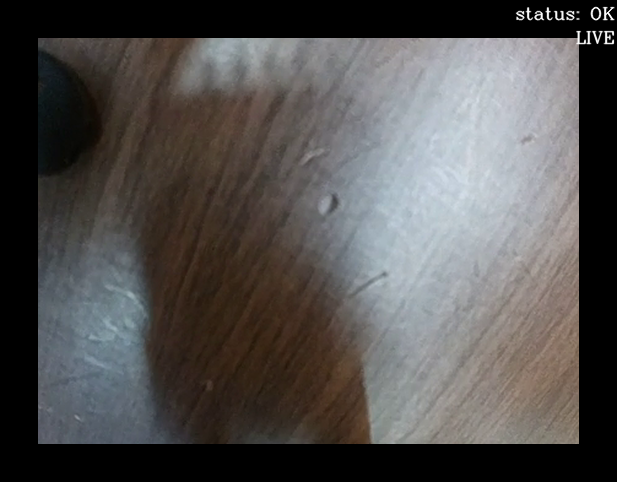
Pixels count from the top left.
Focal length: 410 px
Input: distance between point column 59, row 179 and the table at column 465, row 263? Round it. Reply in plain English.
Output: 8cm or so.
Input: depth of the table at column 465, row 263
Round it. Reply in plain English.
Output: The table at column 465, row 263 sits about 8cm away.
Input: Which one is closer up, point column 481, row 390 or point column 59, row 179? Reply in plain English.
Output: Should be point column 59, row 179.
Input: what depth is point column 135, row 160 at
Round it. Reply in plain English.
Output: I'd say 6cm.
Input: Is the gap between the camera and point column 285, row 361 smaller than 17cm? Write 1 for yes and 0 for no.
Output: 1
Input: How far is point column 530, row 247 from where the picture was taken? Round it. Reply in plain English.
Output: About 8cm from the camera.
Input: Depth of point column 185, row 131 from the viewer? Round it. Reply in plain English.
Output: Roughly 6cm.
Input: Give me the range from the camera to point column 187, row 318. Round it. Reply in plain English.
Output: Around 7cm.
